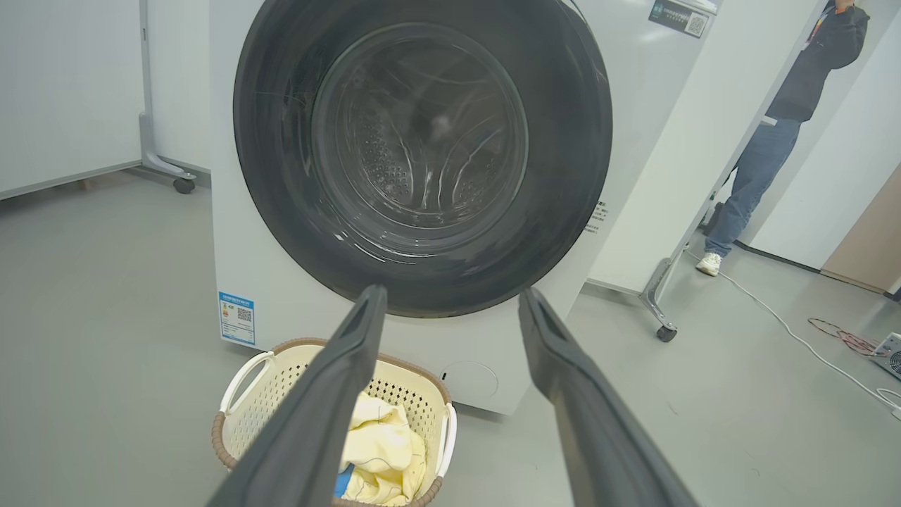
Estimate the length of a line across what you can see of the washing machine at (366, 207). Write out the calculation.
True span ≈ 61.0 cm
Edges: (213, 207), (609, 207)
Apparent span = 609 − 213 = 396 px
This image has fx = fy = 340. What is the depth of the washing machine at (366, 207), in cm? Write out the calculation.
Depth = focal length × true span / apparent span = 340 × 61.0 / 396 = 52.4 cm
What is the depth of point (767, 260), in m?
3.09
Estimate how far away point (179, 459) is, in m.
0.50
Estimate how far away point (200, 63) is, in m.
1.07
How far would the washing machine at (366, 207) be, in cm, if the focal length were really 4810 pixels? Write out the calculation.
Depth = focal length × true span / apparent span = 4810 × 61.0 / 396 = 740.9 cm
